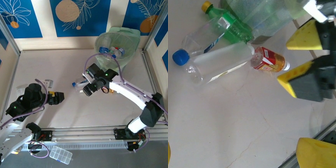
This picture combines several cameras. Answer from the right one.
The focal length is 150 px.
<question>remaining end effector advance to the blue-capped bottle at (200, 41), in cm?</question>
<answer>Something like 29.1 centimetres.</answer>
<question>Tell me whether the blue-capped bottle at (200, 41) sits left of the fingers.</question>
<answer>yes</answer>
